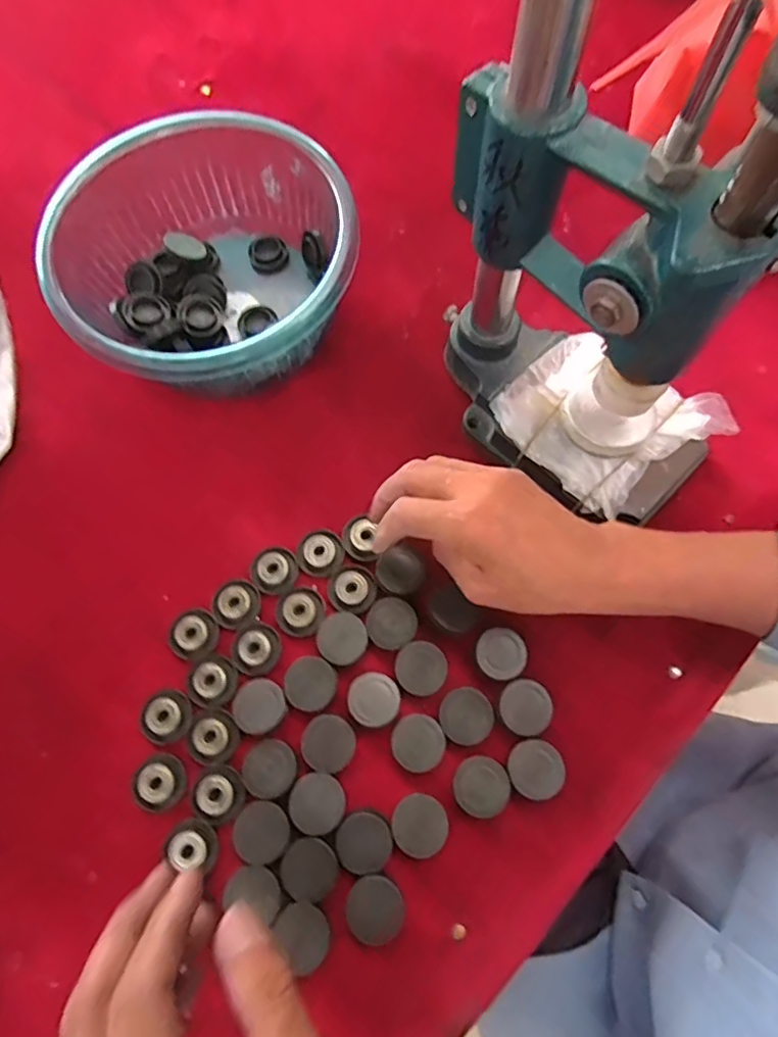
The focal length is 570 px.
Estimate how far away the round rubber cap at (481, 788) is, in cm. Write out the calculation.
Edge pixels: (480, 756), (480, 820)
Physical size ≈ 3.8 cm
Apparent size = 820 - 756 = 64 px
Depth = focal length · physical size / apparent size = 570 · 3.8 / 64 = 33.8 cm
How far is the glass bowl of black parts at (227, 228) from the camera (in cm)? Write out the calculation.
Edge pixels: (35, 250), (359, 250)
Physical size ≈ 23.8 cm
Apparent size = 359 - 35 = 324 px
Depth = focal length · physical size / apparent size = 570 · 23.8 / 324 = 41.9 cm
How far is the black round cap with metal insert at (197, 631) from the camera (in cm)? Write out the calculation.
Edge pixels: (194, 609), (194, 660)
Physical size ≈ 3.4 cm
Apparent size = 660 - 609 = 51 px
Depth = focal length · physical size / apparent size = 570 · 3.4 / 51 = 38.0 cm
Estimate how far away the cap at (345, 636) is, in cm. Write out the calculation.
Edge pixels: (342, 611), (342, 667)
Physical size ≈ 3.7 cm
Apparent size = 667 - 611 = 56 px
Depth = focal length · physical size / apparent size = 570 · 3.7 / 56 = 37.7 cm
